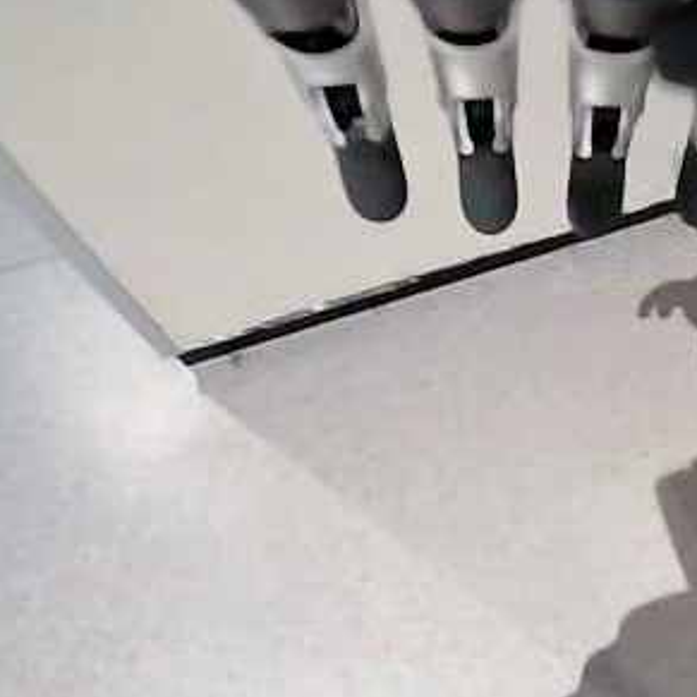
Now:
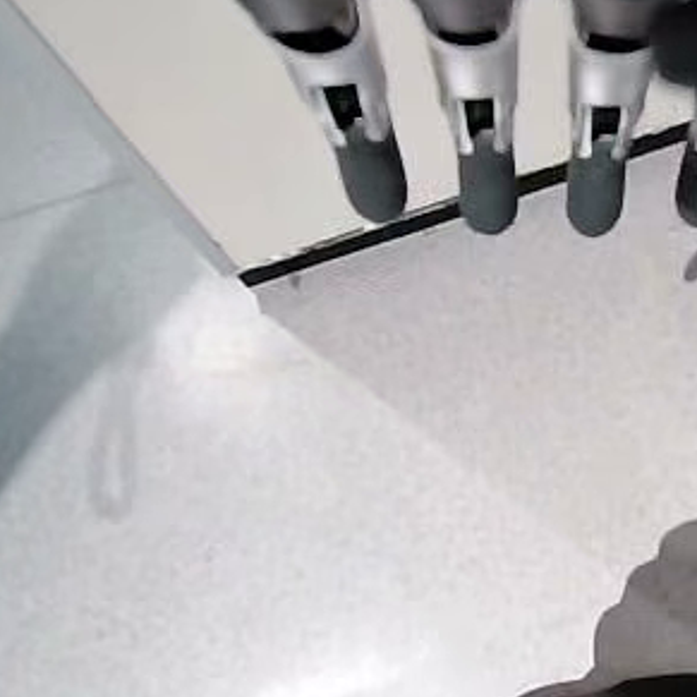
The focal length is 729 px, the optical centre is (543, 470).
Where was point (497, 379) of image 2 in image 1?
[444, 463]
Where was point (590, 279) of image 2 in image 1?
[542, 359]
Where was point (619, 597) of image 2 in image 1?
[573, 688]
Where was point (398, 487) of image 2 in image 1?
[341, 577]
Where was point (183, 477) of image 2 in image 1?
[108, 570]
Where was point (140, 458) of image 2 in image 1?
[61, 550]
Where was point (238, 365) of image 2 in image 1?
[172, 449]
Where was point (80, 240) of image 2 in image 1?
[5, 318]
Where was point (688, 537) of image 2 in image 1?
[643, 622]
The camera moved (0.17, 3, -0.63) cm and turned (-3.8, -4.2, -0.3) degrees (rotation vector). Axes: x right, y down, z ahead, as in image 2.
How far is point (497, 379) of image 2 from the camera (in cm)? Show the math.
In image 1: (444, 463)
Lens distortion: small
With the camera's turn undone = (444, 463) rotated by (3.8, 4.2, 0.3) degrees = (498, 414)
Shift in y = 414 - 379 = 35 px
Pixels from centre = 414 - 470 = -56 px
Depth = (focal length · move down - pixels from centre · move ahead) / shift = (729 · 3 - (-56) · (-0.63)) / 35 = (2187 - 35.28) / 35 = 2151.72 / 35 = 61.5 cm
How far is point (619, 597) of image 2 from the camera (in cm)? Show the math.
In image 1: (573, 688)
Lens distortion: small
With the camera's turn undone = (573, 688) rotated by (3.8, 4.2, 0.3) degrees = (625, 638)
Shift in y = 638 - 597 = 41 px
Pixels from centre = 638 - 470 = 168 px
Depth = (focal length · move down - pixels from centre · move ahead) / shift = (729 · 3 - 168 · (-0.63)) / 41 = (2187 - (-105.84)) / 41 = 2292.84 / 41 = 55.9 cm
